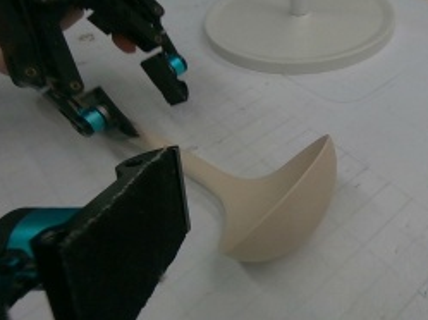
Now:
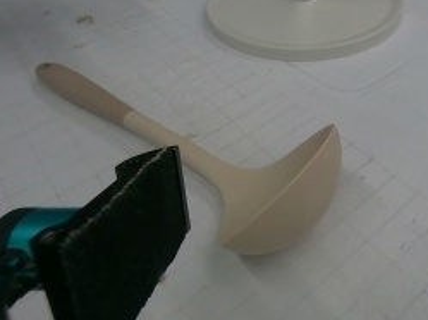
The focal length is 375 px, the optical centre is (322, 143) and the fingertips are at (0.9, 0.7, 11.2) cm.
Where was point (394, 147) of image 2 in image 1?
[388, 155]
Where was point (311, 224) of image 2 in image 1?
[310, 231]
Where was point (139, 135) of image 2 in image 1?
[142, 148]
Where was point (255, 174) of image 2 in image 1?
[255, 184]
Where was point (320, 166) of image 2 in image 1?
[317, 174]
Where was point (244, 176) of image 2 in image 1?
[245, 186]
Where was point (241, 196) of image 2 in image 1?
[242, 206]
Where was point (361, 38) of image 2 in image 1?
[355, 51]
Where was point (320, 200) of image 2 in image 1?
[317, 207]
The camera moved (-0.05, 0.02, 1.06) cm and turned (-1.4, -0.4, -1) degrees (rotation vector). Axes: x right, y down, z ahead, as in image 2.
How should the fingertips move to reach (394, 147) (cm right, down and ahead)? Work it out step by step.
In image 1: (388, 155)
Lens distortion: small
Corrected for the turn = (388, 155) rotated by (1.4, 0.4, 1) degrees = (391, 147)
Shift in x = 391 - 394 = -3 px, too small to triangulate
Depth: about 26.1 cm
Right of the camera = (x - centre x) * depth / focal length = (394 - 322) * 26.1 / 375 = 5.0 cm
Down from the camera = (y - centre y) * depth / focal length = (147 - 143) * 26.1 / 375 = 0.3 cm
From the fingertips = (right, down, depth) - fingertips = (5.0, 0.3, 26.1) - (0.9, 0.7, 11.2) = (4.1, -0.4, 14.9) cm
Between the fingers? no
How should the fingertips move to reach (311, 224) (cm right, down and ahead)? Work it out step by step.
In image 1: (310, 231)
Lens distortion: small
Corrected for the turn = (310, 231) rotated by (1.4, 0.4, 1) degrees = (311, 221)
Shift in y = 221 - 224 = -3 px, too small to triangulate
Depth: about 18.0 cm
Right of the camera = (x - centre x) * depth / focal length = (311 - 322) * 18.0 / 375 = -0.5 cm
Down from the camera = (y - centre y) * depth / focal length = (224 - 143) * 18.0 / 375 = 3.9 cm
From the fingertips = (right, down, depth) - fingertips = (-0.5, 3.9, 18.0) - (0.9, 0.7, 11.2) = (-1.4, 3.2, 6.8) cm
Between the fingers? no
